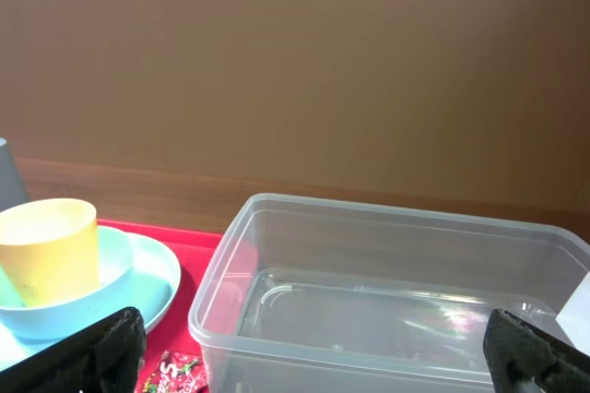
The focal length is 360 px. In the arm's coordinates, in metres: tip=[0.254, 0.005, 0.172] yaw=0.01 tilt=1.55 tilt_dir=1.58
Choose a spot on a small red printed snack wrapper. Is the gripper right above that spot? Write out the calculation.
Small red printed snack wrapper: at (178, 377)
Going straight down, the gripper lands: below the picture
Offset right in the picture ≈ -0.085 m
Offset up in the picture ≈ 0.107 m
Picture right, in the arm's axes = (cos(yaw), sin(yaw)) = (cos(0.01), sin(0.01)) = (1.000, 0.010)
Picture up, in the arm's axes = (-sin(yaw), cos(yaw)) = (-0.010, 1.000)
Move = offset right × picture right + offset up × picture up = -0.085 × (1.000, 0.010) + 0.107 × (-0.010, 1.000) = (-0.086, 0.106) m
New position = tip + move = (0.254, 0.005) + (-0.086, 0.106) = (0.168, 0.111) m
Length of the move = √((-0.086)² + 0.106²) = 0.136 m
Lined up (within 0.02 m)? 0.136 ≥ 0.02, so no
